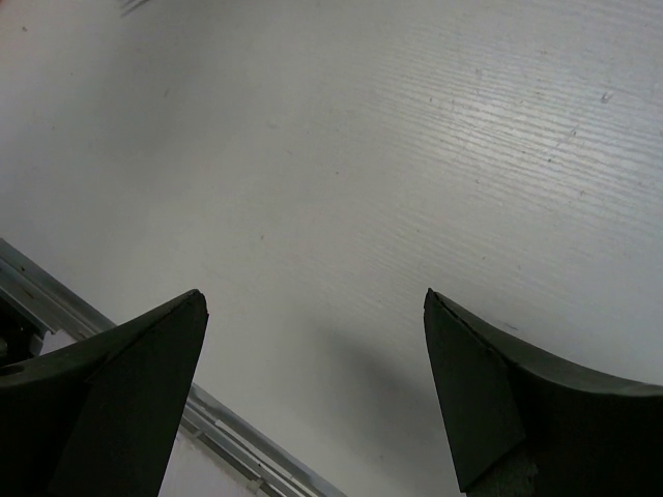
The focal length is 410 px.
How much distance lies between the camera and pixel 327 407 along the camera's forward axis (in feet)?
0.911

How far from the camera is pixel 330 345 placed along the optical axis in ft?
0.899

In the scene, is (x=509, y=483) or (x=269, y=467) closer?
(x=509, y=483)

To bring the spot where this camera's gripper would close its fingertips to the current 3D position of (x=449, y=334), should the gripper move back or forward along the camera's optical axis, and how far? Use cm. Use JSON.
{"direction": "back", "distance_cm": 3.1}

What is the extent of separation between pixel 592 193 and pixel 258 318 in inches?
8.77

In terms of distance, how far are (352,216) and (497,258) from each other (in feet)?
0.299

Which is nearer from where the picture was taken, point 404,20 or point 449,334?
point 449,334

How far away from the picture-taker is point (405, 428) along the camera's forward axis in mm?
256

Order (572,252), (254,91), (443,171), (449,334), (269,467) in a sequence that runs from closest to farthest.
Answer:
(449,334)
(572,252)
(443,171)
(254,91)
(269,467)

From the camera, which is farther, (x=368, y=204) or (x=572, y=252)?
(x=368, y=204)

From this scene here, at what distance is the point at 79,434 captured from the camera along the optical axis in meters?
0.074

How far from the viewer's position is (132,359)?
0.306 feet

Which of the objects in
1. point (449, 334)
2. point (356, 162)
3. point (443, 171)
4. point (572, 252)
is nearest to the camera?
point (449, 334)

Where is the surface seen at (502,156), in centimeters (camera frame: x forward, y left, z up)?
(22.5, -9.5, 5.5)

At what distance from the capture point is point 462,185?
0.769 feet

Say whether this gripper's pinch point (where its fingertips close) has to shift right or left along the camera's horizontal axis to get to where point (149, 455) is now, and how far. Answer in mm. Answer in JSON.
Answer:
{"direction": "left", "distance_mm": 41}

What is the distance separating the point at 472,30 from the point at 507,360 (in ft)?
0.695

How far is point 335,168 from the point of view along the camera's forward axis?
26.6cm

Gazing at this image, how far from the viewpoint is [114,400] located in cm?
8.6

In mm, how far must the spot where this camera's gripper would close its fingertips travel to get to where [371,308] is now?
118

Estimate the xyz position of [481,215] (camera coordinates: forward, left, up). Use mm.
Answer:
(231, -85, 22)

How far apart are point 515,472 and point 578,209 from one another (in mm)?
177

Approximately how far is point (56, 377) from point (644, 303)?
0.802ft

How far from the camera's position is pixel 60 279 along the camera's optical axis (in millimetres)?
388

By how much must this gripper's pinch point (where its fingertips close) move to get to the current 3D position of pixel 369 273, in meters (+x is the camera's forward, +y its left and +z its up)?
(0.111, -0.030, 0.004)

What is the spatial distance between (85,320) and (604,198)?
0.428 m

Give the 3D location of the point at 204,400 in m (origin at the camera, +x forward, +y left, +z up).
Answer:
(0.330, 0.104, -0.119)
